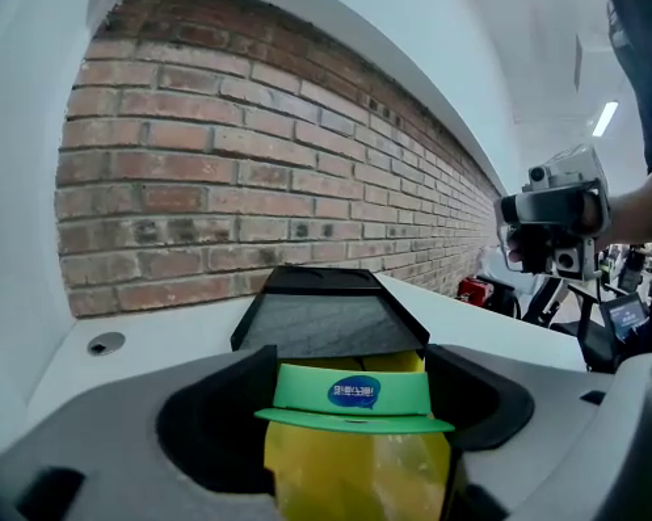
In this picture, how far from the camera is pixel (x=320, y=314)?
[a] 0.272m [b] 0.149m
a
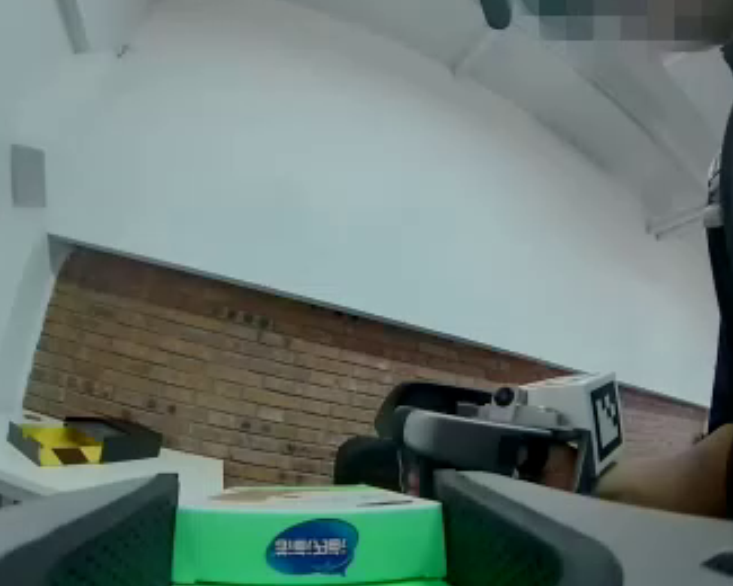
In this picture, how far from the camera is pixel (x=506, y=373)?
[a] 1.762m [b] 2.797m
a
